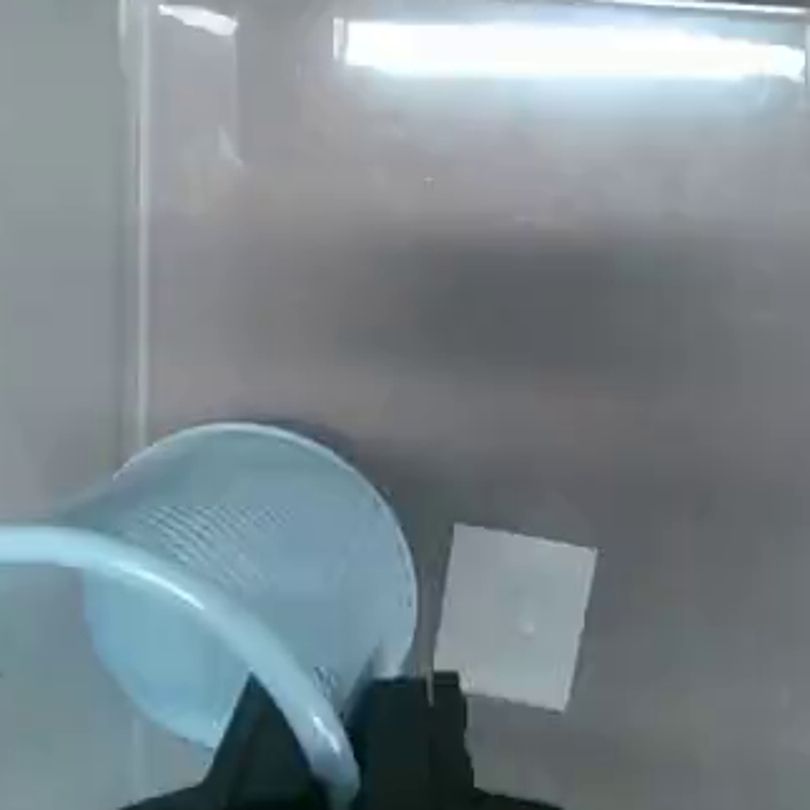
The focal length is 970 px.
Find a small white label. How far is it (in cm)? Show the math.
Position in the image: (517, 593)
Opposite edges: (445, 604), (581, 630)
Apparent span = √((581 - 445)² + (630 - 604)²) = 138 px
Real span ≈ 3.4 cm
Distance = focal length × real span / apparent span = 970 × 3.4 / 138 = 23.9 cm
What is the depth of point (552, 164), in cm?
21.6
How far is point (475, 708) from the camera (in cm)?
25.3
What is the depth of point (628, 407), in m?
0.23
